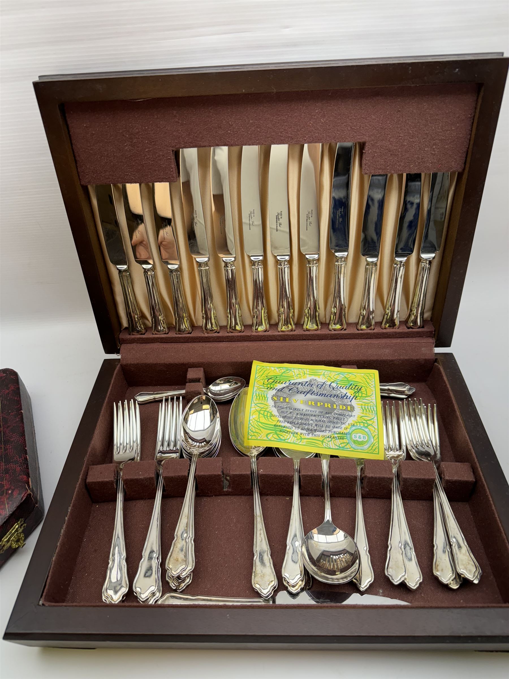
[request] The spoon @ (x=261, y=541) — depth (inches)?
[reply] 23.1
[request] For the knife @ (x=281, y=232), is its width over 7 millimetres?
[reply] Yes
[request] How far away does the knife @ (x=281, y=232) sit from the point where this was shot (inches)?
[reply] 27.0
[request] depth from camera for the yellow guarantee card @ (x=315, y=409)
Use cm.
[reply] 68.1
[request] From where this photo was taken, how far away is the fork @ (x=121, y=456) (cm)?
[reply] 65.7
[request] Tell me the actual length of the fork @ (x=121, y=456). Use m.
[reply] 0.189
